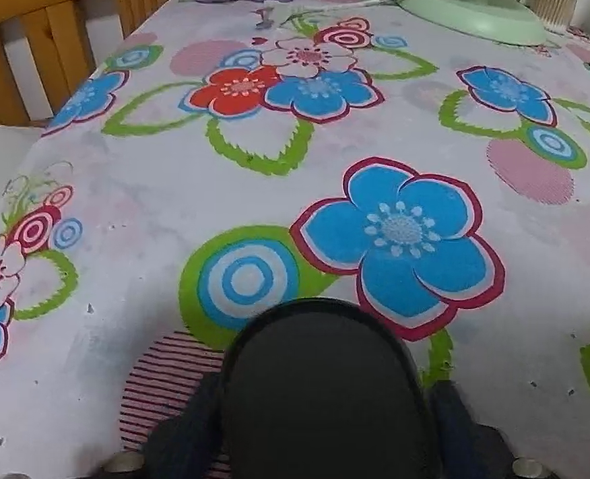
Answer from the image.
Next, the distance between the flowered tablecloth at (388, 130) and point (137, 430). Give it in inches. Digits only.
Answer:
7.3
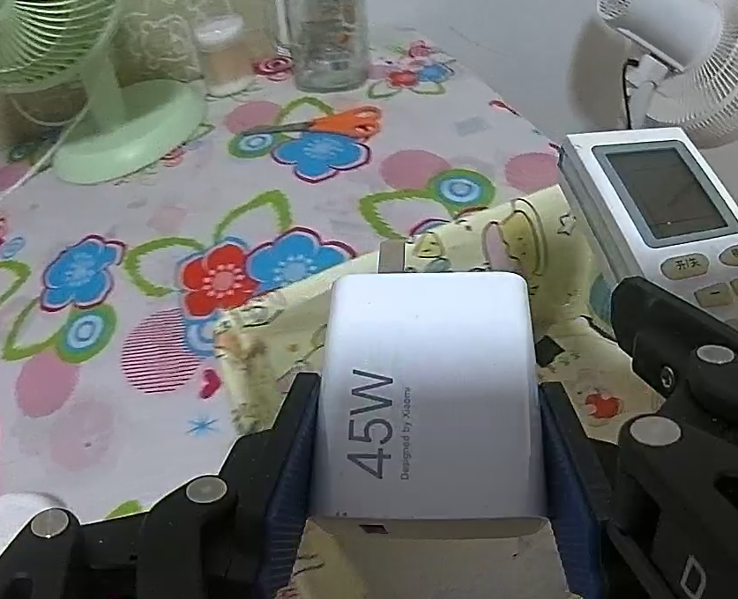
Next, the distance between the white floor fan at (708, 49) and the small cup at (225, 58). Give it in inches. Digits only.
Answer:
23.3
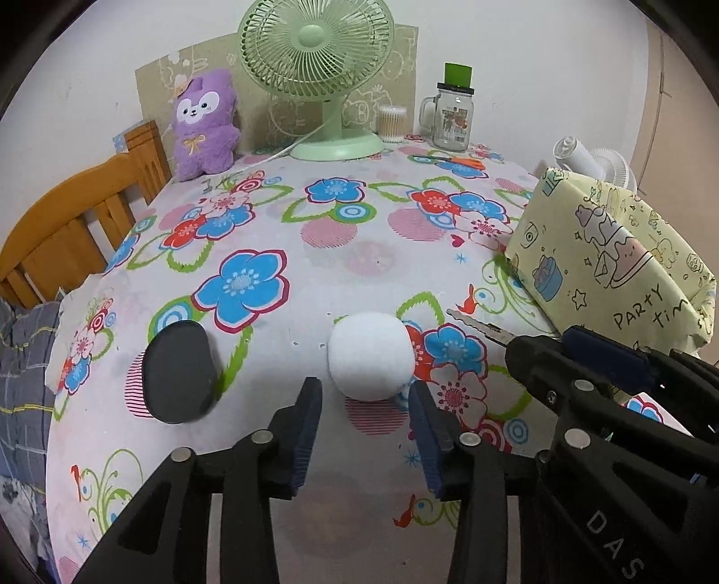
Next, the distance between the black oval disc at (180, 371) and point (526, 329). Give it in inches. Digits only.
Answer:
9.1
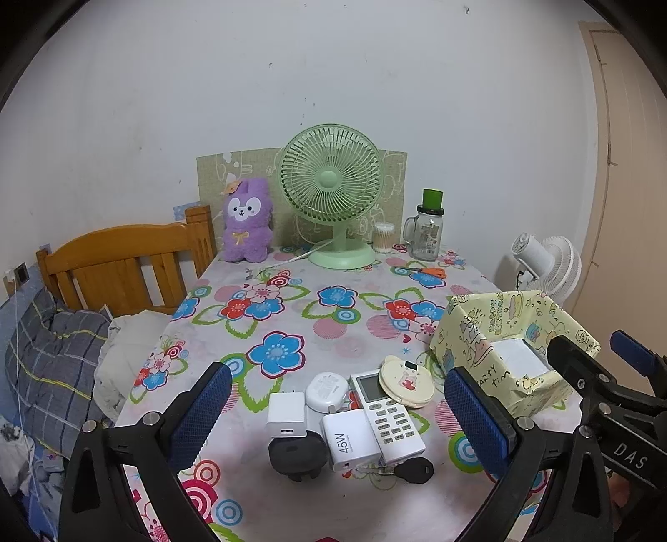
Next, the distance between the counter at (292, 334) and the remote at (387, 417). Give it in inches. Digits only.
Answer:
7.9
